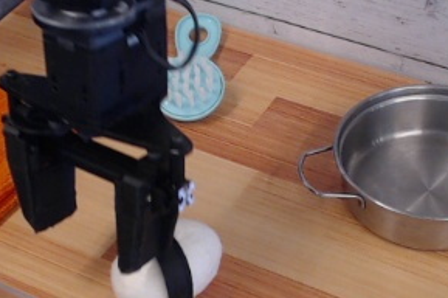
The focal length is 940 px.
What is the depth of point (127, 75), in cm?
38.1
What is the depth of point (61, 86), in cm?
37.8
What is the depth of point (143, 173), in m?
0.375
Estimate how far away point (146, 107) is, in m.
0.393
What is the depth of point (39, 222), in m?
0.429
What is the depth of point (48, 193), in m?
0.428
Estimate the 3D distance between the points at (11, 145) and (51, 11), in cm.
7.6
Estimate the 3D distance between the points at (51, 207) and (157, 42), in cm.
9.6
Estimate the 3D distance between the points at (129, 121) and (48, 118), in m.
0.054
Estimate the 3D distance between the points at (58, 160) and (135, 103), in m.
0.058
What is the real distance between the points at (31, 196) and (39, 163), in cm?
1.5
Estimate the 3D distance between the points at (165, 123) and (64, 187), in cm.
7.8
